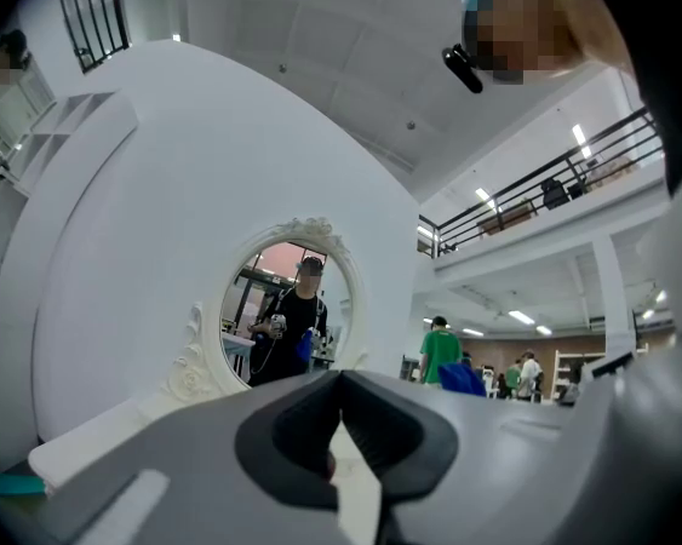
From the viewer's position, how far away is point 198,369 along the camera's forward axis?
1.403 ft

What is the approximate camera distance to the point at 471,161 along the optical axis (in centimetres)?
291.1

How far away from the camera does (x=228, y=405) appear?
5.7cm

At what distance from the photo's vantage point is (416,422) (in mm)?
52

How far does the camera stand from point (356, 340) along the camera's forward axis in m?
0.630

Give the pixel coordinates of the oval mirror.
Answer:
(287, 321)

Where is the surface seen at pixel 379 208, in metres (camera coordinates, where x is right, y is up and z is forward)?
(0.192, 0.316, 0.875)

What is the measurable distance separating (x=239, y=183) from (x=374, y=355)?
2.863 feet

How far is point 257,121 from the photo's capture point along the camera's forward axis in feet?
2.493

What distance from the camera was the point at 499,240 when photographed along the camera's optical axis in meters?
1.960

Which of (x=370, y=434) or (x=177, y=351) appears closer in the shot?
(x=370, y=434)

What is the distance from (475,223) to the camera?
2696 millimetres

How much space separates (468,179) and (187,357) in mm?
5671

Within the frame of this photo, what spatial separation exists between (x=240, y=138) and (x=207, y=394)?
1.063 metres

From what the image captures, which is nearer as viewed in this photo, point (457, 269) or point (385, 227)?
point (385, 227)

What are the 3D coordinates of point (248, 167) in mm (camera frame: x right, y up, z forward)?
(-389, 454, 675)

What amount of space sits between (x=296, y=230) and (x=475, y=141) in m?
4.150

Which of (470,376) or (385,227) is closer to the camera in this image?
(470,376)
